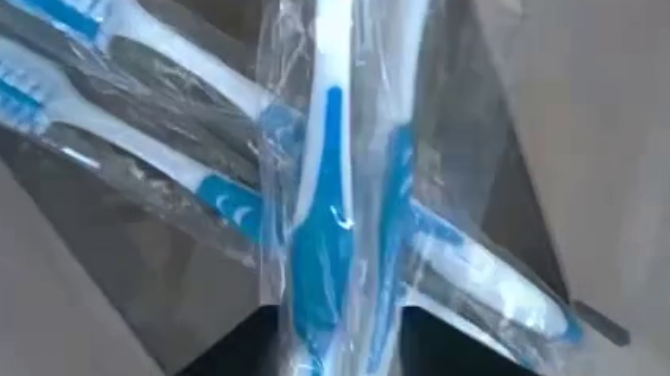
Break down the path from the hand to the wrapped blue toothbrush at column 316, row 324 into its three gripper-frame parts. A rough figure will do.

Left 6 millimeters, up 3 millimeters, back 5 millimeters.

